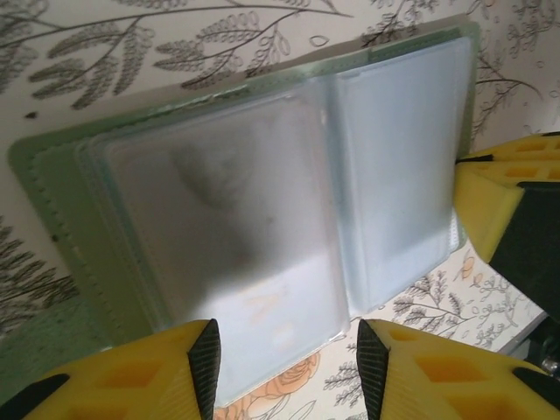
The camera sees the spot at pixel 311,298 at a depth of 5.0in.
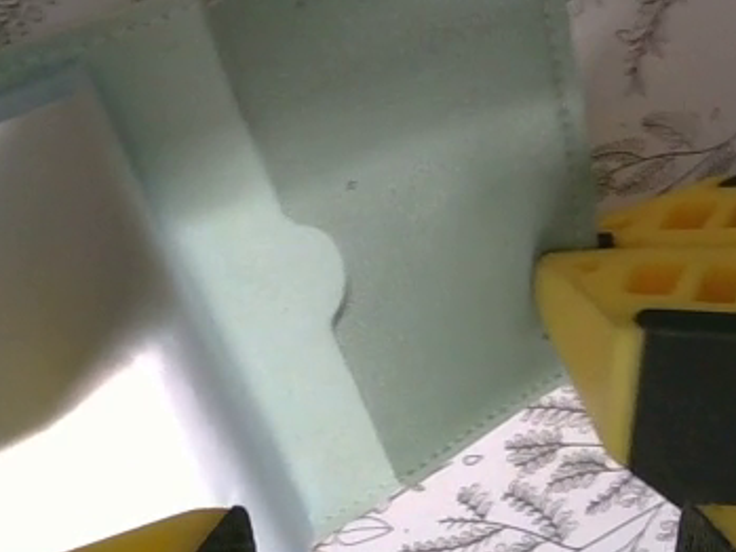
The camera sees the spot at pixel 621,45 at a depth of 6.4in.
